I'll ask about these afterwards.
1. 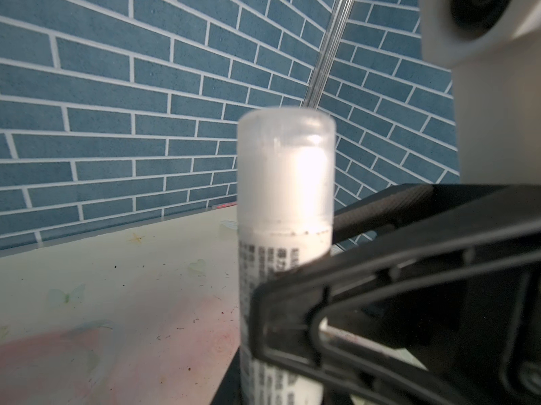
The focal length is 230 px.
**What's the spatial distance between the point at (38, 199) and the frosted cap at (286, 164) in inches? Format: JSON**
{"value_in": 20}

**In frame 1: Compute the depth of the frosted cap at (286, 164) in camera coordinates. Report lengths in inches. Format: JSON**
{"value_in": 2}

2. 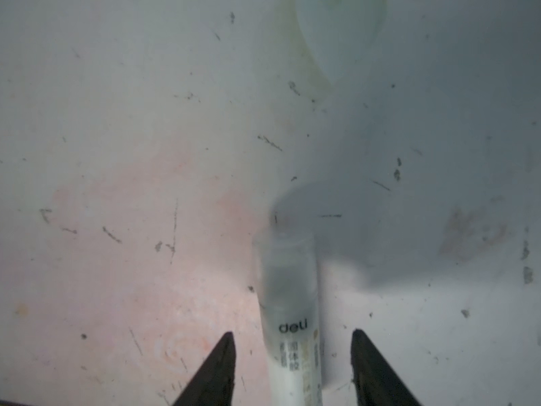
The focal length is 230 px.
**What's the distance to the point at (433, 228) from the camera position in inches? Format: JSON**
{"value_in": 4}

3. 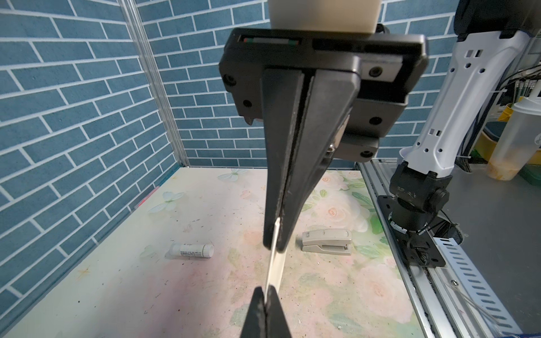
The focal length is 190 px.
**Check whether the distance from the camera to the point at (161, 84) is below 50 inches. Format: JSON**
{"value": true}

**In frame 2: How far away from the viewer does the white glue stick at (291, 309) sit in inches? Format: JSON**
{"value_in": 3}

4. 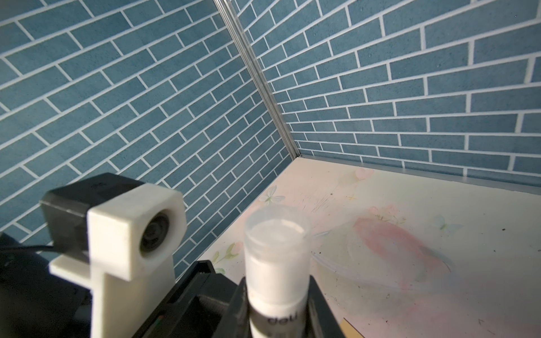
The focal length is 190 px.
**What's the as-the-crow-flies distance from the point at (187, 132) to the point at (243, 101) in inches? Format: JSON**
{"value_in": 9}

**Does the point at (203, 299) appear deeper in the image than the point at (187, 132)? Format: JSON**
{"value": false}

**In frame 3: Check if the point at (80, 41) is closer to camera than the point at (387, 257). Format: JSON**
{"value": false}

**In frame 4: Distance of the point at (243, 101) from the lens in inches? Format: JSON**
{"value_in": 28}

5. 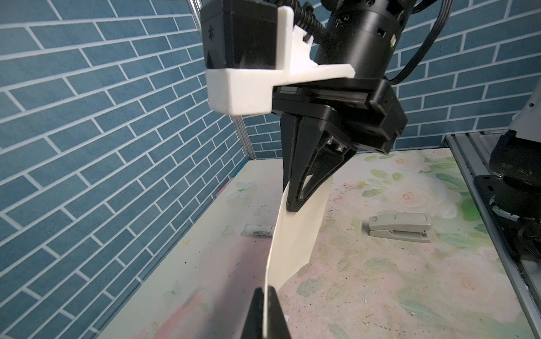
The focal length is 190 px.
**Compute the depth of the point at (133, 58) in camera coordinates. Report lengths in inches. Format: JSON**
{"value_in": 20}

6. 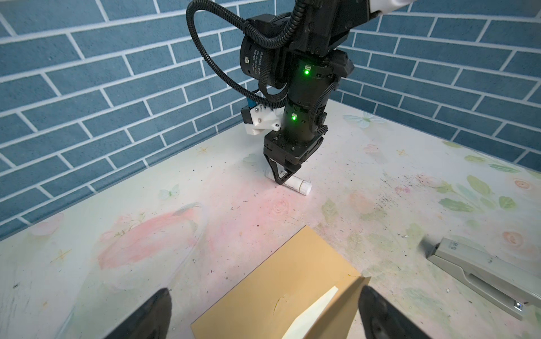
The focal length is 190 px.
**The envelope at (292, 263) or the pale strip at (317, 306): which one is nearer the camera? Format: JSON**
{"value": "pale strip"}

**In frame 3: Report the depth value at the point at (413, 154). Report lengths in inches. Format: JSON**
{"value_in": 14}

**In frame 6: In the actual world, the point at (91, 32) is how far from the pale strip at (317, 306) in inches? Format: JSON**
{"value_in": 22}

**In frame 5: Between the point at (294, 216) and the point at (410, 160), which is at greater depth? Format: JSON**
{"value": "point at (410, 160)"}

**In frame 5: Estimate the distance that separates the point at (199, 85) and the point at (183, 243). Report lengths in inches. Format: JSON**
{"value_in": 21}

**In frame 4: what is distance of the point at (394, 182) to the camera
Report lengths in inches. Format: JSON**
{"value_in": 19}

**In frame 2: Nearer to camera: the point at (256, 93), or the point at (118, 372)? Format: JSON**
{"value": "point at (256, 93)"}

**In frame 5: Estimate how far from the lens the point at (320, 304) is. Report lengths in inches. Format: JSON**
{"value_in": 13}

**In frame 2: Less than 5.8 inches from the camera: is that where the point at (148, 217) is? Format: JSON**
{"value": true}

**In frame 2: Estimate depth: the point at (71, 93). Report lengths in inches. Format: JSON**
{"value_in": 4}

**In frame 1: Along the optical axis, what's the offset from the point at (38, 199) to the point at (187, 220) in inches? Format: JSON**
{"value_in": 7}

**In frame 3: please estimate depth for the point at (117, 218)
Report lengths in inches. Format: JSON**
{"value_in": 23}

